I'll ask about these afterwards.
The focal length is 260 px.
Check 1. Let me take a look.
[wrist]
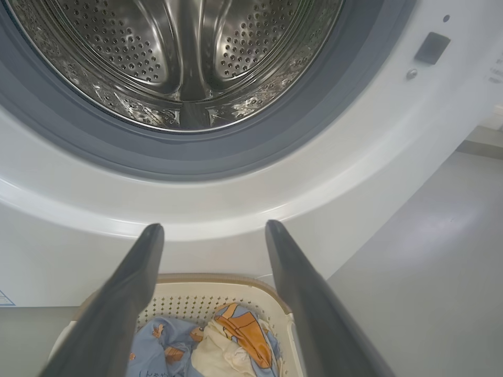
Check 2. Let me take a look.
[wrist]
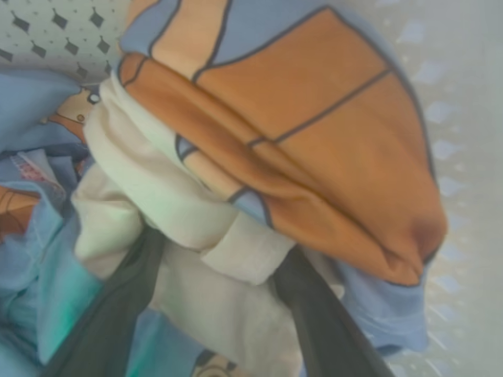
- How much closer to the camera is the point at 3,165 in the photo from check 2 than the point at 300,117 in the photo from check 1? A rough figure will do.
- 0.16 meters
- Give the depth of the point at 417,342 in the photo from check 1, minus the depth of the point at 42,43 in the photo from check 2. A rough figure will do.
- 0.46 meters
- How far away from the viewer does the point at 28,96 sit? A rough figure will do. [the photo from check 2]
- About 0.08 meters
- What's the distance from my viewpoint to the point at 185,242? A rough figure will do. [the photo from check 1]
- About 0.30 meters
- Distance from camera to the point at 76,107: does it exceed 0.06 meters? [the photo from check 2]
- Yes
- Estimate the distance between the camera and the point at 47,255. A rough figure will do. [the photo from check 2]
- About 0.08 meters
